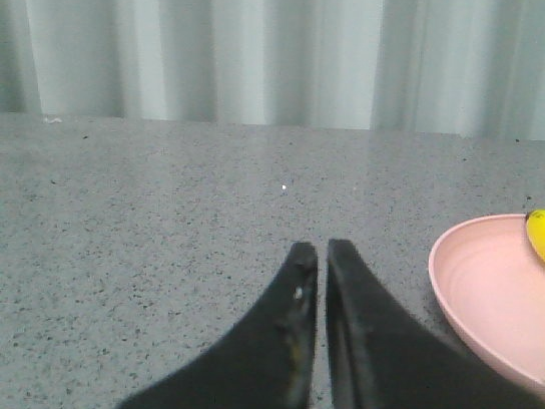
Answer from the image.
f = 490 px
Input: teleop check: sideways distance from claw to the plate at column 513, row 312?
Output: 0.13 meters to the right
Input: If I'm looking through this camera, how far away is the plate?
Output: roughly 0.34 meters
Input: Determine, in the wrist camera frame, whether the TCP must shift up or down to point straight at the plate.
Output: down
